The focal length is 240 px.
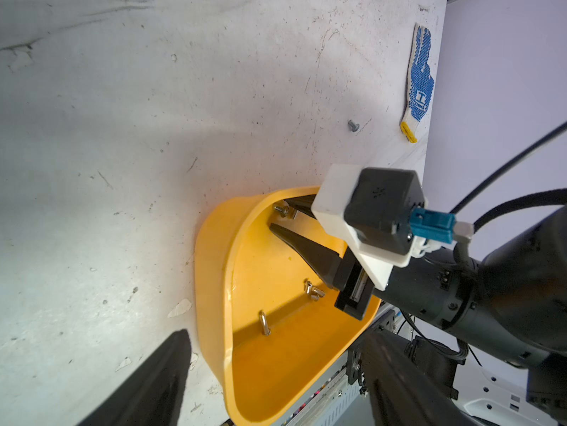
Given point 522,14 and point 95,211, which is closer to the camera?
point 95,211

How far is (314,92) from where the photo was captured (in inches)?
10.43

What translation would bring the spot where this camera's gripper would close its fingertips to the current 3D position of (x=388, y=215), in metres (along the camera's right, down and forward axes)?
(0.051, -0.048, 0.018)

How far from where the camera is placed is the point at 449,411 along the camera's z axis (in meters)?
0.06

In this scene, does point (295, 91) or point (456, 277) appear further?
point (295, 91)

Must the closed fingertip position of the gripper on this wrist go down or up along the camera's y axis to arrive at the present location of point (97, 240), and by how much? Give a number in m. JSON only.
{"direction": "up", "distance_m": 0.034}

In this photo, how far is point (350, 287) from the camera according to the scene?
0.19m

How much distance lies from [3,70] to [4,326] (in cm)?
11.5

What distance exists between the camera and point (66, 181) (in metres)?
0.13

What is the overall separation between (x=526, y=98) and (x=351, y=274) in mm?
624

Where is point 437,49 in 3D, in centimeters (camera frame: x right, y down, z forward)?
(36.0, -35.9, 56.0)

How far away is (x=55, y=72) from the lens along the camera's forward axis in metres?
0.12

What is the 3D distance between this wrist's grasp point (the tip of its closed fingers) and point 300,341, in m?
0.18

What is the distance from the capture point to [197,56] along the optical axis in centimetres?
16.9

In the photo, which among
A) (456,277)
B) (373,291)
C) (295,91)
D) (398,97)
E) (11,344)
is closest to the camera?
(11,344)

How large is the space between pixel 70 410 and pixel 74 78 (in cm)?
17.9

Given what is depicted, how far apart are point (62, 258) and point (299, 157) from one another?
20.8 cm

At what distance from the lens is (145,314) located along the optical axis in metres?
0.17

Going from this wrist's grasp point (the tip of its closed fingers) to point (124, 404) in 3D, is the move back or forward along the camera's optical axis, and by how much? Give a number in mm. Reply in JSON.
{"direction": "back", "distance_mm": 35}

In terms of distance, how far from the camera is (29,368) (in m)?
0.13

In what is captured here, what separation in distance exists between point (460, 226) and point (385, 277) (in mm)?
62

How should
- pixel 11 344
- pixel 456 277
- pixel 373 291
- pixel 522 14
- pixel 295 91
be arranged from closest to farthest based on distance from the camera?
pixel 11 344 → pixel 456 277 → pixel 373 291 → pixel 295 91 → pixel 522 14

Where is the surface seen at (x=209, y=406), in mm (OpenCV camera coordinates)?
(-67, 162, 216)

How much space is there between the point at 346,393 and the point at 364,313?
0.34m

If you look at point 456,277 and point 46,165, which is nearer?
point 46,165

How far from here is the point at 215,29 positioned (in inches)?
6.91

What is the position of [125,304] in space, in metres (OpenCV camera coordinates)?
(-0.104, 0.056, 0.156)
